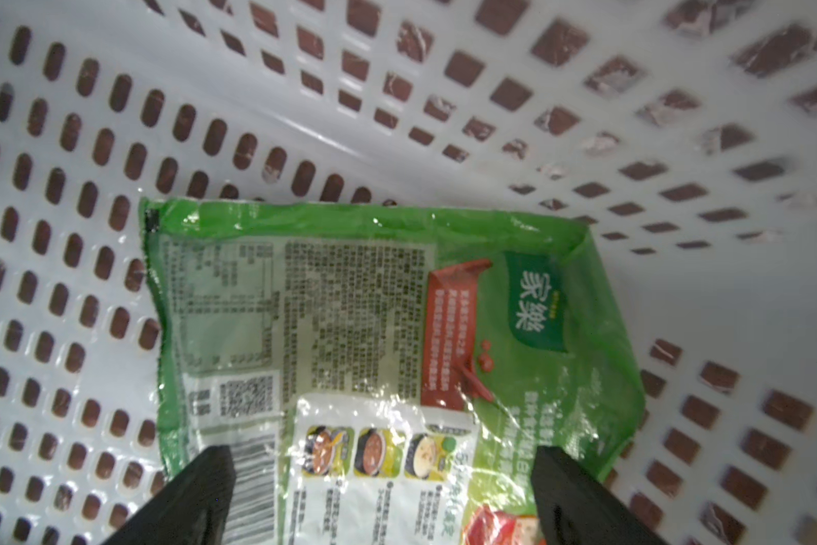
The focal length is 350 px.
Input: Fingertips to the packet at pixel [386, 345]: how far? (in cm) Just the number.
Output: 3.2
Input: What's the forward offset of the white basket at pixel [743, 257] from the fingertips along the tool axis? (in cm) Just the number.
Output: 1.3
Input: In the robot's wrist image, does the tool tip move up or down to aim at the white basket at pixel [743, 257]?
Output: up
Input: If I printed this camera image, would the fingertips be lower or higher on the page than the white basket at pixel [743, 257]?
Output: lower
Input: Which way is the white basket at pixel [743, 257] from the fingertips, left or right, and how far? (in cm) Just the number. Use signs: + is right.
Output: 8.6
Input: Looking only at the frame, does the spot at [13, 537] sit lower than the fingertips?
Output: yes
